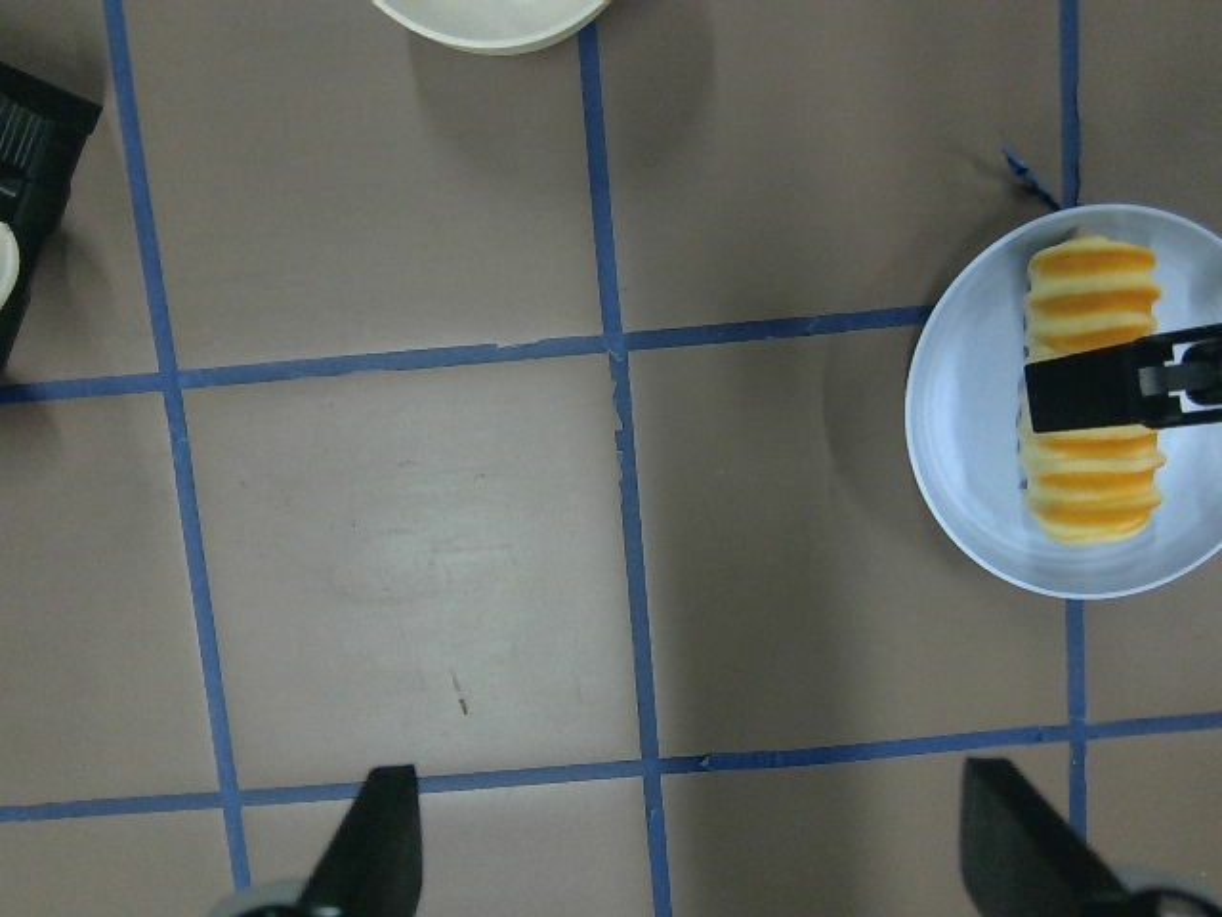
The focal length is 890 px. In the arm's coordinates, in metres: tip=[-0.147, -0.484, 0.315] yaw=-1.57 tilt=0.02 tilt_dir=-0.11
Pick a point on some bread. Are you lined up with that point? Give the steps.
Bread: pixel (1093, 495)
Going straight down, the gripper lands at: (642, 514)
Offset right in the image: about 0.223 m
Offset up in the image: about 0.010 m
Image right, in the arm's axes = (cos(yaw), sin(yaw)) = (cos(-1.57), sin(-1.57)) = (0.001, -1.000)
Image up, in the arm's axes = (-sin(yaw), cos(yaw)) = (1.000, 0.001)
Move = offset right * image right + offset up * image up = 0.223 * (0.001, -1.000) + 0.010 * (1.000, 0.001) = (0.010, -0.223) m
Goal = tip + move = (-0.147, -0.484) + (0.010, -0.223) = (-0.137, -0.707) m
Distance to move = sqrt(0.010^2 + (-0.223)^2) = 0.223 m
Lined up (within 0.02 m)? 0.223 >= 0.02, so no
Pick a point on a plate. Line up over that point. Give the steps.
Plate: pixel (965, 377)
Going straight down, the gripper lands at: (642, 514)
Offset right in the image: about 0.173 m
Offset up in the image: about 0.070 m
Image right, in the arm's axes = (cos(yaw), sin(yaw)) = (cos(-1.57), sin(-1.57)) = (0.001, -1.000)
Image up, in the arm's axes = (-sin(yaw), cos(yaw)) = (1.000, 0.001)
Move = offset right * image right + offset up * image up = 0.173 * (0.001, -1.000) + 0.070 * (1.000, 0.001) = (0.070, -0.173) m
Goal = tip + move = (-0.147, -0.484) + (0.070, -0.173) = (-0.077, -0.657) m
Distance to move = sqrt(0.070^2 + (-0.173)^2) = 0.187 m
Lined up already (within 0.02 m)? 0.187 >= 0.02, so no
